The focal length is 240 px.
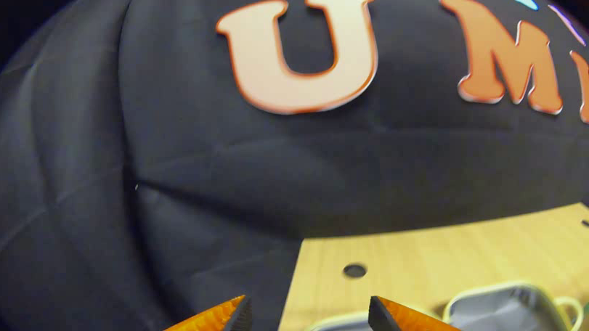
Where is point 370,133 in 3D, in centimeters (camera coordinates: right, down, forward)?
(15.5, -8.0, 46.4)

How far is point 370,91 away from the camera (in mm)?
419

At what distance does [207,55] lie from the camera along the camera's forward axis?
0.417 metres

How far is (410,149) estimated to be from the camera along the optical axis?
44.7cm

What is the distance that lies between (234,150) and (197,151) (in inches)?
3.76

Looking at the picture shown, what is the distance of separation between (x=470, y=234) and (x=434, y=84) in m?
0.455

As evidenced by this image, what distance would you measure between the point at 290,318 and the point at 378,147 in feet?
1.382

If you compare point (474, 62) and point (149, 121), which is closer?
point (474, 62)

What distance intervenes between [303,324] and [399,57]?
56.8 centimetres

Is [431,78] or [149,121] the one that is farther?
[149,121]

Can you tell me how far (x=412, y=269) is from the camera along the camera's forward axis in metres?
0.401

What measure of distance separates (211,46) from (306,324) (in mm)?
629

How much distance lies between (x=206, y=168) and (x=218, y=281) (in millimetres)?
368

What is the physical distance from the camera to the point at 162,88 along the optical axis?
462 millimetres

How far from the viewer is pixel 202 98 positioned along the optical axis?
1.514ft

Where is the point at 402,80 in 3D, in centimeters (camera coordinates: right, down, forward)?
(19.5, -18.8, 37.7)

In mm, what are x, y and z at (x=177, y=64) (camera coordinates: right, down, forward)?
(-261, -267, 432)

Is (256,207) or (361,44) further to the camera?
(256,207)

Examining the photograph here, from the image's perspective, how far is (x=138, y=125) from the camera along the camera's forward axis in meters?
0.514

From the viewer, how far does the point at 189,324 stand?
0.088 meters

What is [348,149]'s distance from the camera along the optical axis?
492mm
